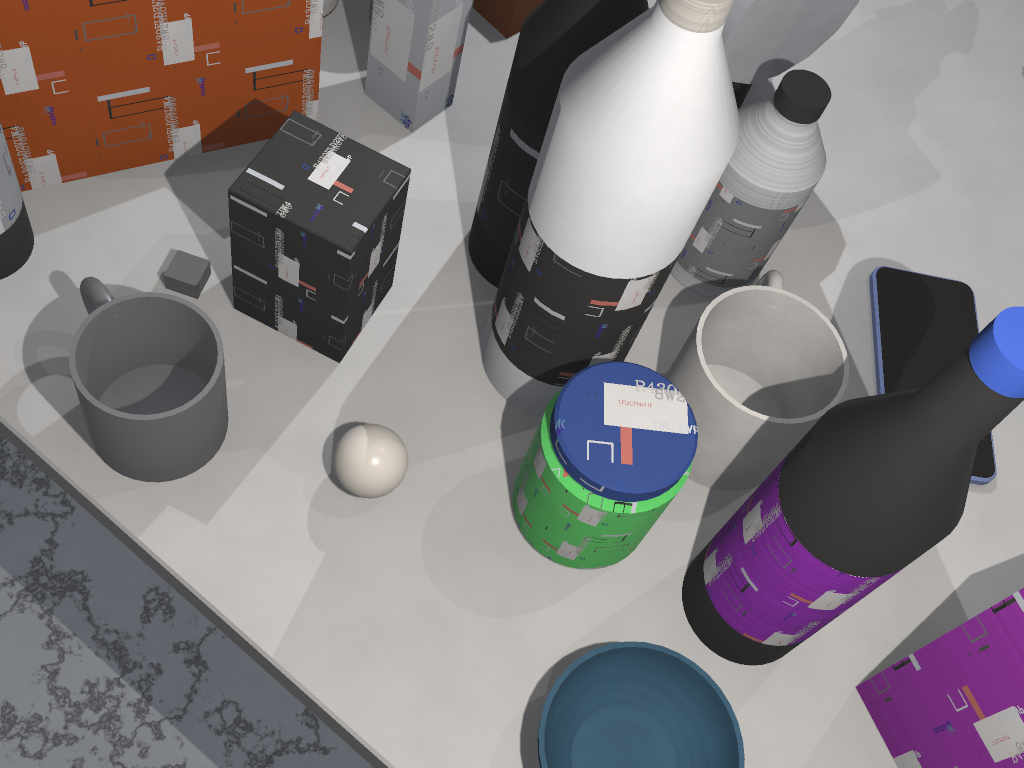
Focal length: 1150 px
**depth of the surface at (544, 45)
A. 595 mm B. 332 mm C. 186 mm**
A.

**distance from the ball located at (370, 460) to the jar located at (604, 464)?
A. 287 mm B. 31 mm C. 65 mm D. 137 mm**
D.

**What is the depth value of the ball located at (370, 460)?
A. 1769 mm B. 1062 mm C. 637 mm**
C.

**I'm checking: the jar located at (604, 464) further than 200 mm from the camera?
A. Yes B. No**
A.

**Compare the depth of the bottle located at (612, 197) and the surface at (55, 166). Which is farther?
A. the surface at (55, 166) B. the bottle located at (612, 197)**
A.

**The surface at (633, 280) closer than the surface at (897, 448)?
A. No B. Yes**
A.

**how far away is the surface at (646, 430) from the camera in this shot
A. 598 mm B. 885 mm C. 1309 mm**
A.

